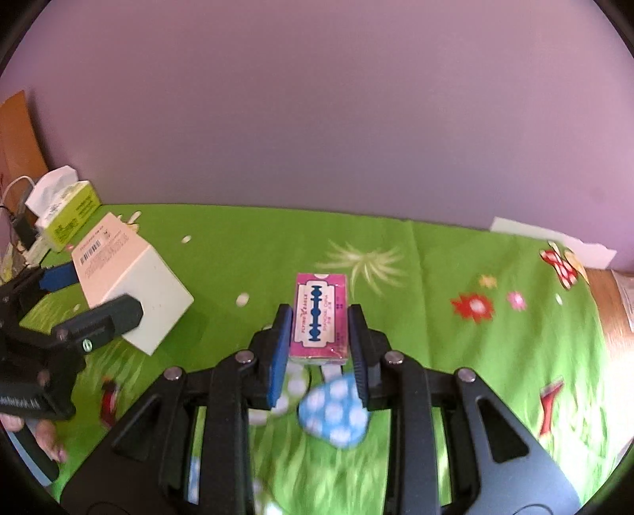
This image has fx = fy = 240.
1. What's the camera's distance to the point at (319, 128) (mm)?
188
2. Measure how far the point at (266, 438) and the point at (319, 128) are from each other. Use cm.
22.7
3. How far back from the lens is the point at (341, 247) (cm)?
21.0
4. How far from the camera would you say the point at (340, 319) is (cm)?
11.5
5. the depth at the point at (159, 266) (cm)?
11.8
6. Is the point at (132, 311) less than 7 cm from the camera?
no
